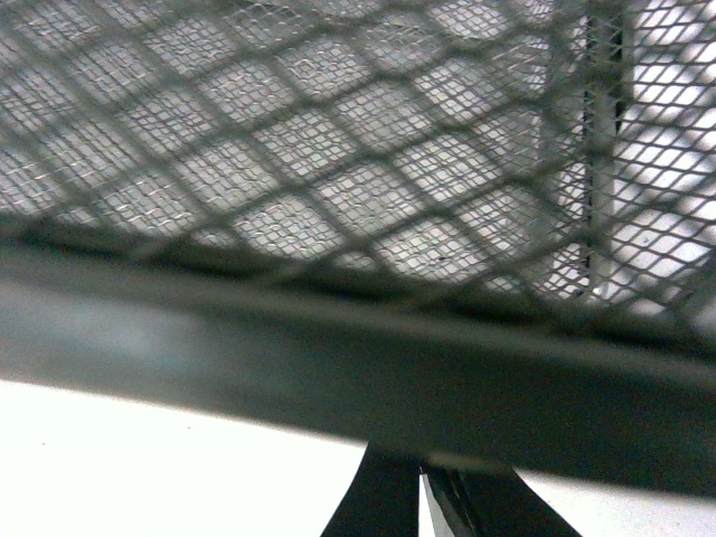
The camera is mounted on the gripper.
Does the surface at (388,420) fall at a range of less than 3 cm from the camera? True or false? False
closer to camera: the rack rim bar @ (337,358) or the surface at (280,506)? The rack rim bar @ (337,358)
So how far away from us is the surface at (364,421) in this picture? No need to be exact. 6 cm
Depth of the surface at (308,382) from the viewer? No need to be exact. 6 cm
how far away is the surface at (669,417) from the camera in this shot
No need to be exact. 6 cm
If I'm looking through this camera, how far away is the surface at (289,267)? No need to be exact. 6 cm
